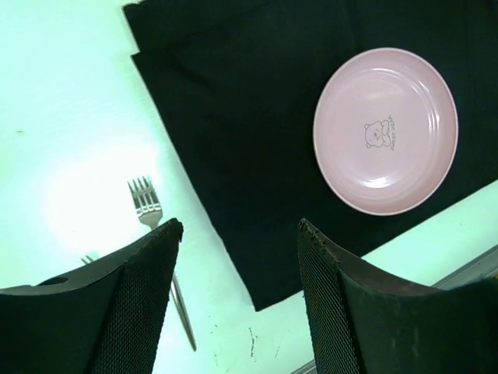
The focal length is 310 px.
The pink plate near (386, 128) is positioned to the gripper's right.
To reach the larger fork near (149, 210), the hand has to go left.
From the end effector fingertips to the black placemat near (236, 86) it is 240 mm.
Only counting the approach direction, the larger fork near (149, 210) is forward of the fingertip plane by 119 mm.
Along the gripper's pointing direction, the pink plate near (386, 128) lies ahead of the fingertips by 230 mm.
